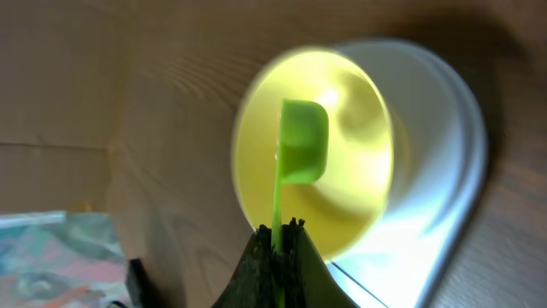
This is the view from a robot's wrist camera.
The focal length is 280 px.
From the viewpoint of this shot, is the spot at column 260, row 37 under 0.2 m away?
No.
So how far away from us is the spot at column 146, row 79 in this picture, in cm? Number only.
62.6
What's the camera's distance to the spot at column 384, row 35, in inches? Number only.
8.3
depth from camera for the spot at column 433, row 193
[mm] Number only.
147
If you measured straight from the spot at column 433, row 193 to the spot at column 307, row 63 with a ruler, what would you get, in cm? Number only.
9.9
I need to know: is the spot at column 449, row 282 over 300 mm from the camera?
No.
